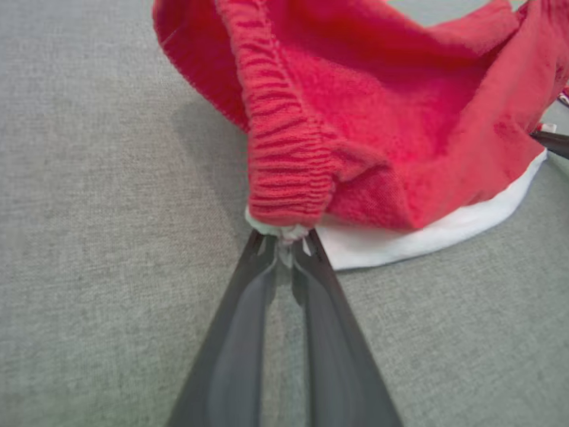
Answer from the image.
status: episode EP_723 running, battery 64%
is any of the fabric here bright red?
yes, some is

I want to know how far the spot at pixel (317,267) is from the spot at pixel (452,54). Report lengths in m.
0.143 metres

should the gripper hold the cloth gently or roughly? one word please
gently

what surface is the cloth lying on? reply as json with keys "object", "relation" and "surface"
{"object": "cloth", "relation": "on", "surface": "grey fabric-like surface"}

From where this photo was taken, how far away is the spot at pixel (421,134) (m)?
0.141 metres

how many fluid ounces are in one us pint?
16 fluid ounces

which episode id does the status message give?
the episode id is EP_723.

